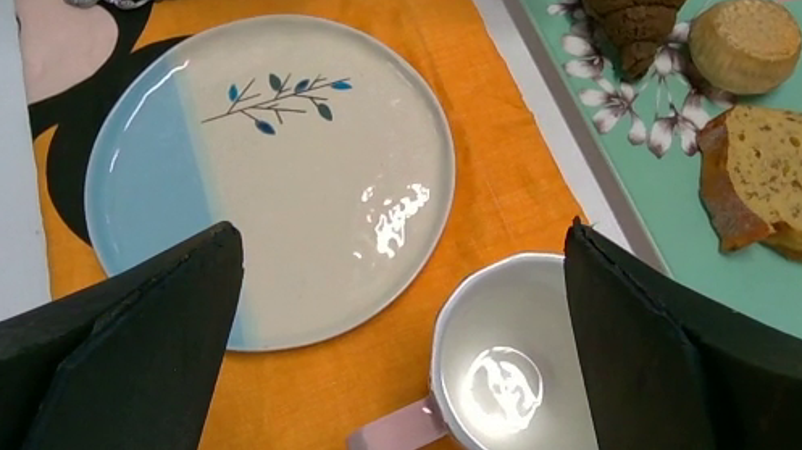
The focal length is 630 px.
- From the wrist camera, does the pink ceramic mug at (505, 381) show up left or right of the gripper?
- Right
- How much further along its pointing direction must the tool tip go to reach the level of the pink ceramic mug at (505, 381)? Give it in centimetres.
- 4 centimetres
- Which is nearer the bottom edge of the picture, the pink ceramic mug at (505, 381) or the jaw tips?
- The pink ceramic mug at (505, 381)
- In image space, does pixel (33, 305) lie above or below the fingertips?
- Below
